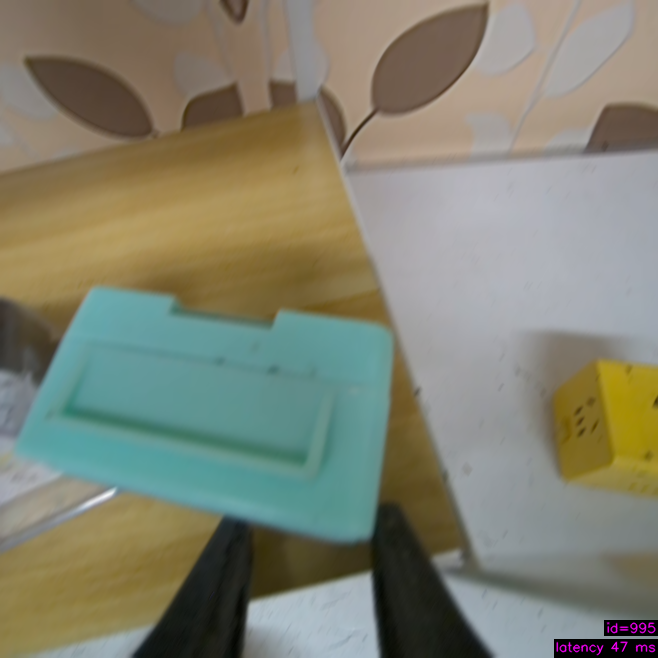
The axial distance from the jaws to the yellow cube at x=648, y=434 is 9 cm.
